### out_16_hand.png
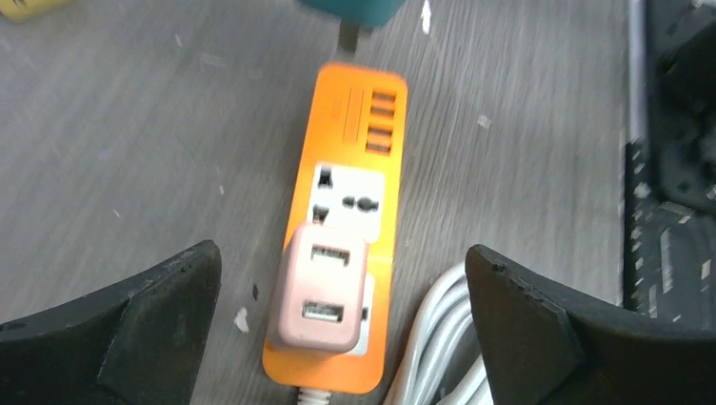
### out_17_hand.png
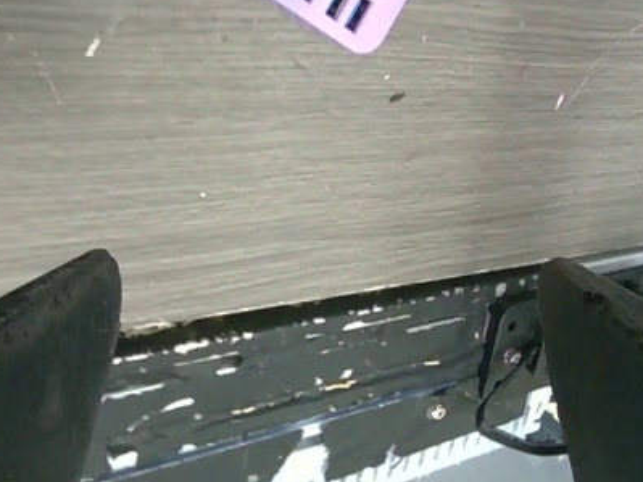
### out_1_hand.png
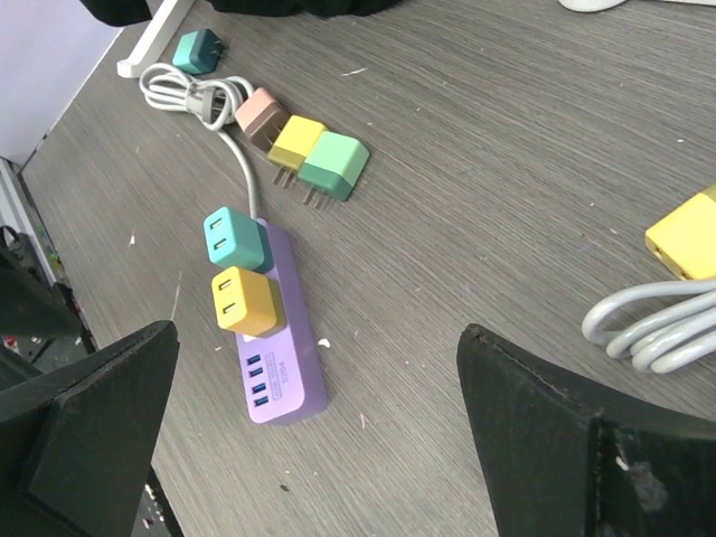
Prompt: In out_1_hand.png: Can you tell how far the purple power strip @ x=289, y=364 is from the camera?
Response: ~33.5 centimeters.

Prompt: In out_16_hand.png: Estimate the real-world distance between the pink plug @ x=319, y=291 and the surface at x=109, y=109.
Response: ~17.3 centimeters.

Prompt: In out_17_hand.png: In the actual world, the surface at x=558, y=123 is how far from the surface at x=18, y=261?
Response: ~26.5 centimeters.

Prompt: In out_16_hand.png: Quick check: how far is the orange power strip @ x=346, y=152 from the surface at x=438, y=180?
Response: ~6.7 centimeters.

